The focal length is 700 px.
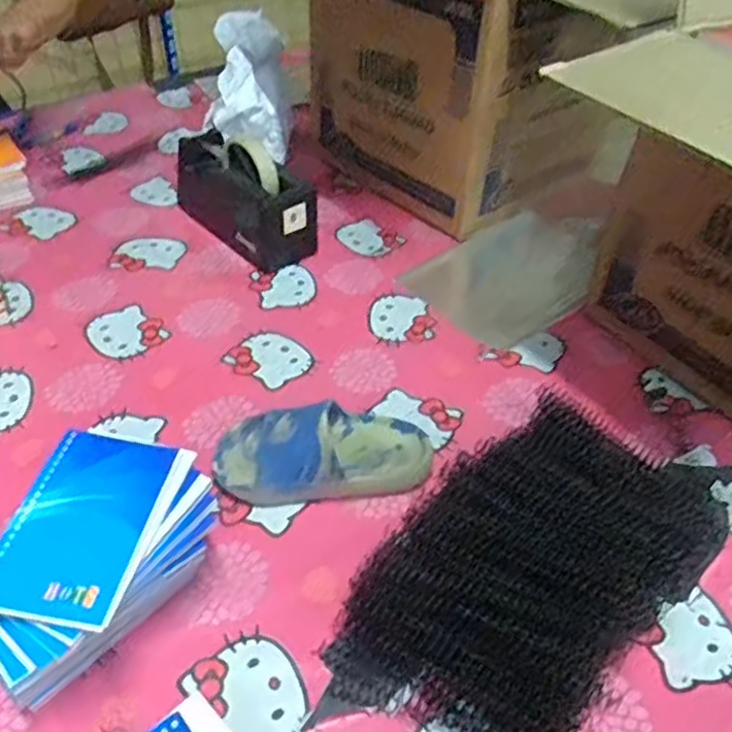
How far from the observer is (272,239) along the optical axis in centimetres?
79.5

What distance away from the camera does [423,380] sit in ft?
2.245

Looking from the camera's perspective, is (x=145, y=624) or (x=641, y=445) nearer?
(x=145, y=624)

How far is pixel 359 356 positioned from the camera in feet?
2.341

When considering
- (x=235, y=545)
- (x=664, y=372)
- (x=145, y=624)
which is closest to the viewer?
(x=145, y=624)

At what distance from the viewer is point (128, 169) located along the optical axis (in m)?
0.978

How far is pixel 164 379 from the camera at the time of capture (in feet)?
2.209

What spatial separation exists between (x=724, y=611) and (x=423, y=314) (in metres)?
0.394

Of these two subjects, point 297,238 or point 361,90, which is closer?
point 297,238

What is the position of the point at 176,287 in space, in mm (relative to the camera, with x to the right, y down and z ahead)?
(-212, -89, 788)

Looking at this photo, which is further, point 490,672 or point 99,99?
point 99,99

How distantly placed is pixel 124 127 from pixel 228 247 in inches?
16.45

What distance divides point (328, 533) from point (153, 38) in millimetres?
1627

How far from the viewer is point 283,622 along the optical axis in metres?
0.496

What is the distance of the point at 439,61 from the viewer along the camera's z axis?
2.495ft

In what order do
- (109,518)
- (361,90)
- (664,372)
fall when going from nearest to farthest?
(109,518) < (664,372) < (361,90)

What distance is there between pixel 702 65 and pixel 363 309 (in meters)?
0.392

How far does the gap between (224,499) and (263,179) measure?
38.5cm

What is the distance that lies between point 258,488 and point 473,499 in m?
0.170

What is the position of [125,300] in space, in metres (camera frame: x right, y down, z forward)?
(-0.262, -0.071, 0.764)

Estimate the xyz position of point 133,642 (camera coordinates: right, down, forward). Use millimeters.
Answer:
(-159, 189, 480)

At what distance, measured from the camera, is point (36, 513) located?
0.438 m

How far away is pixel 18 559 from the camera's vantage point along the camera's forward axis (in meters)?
0.418
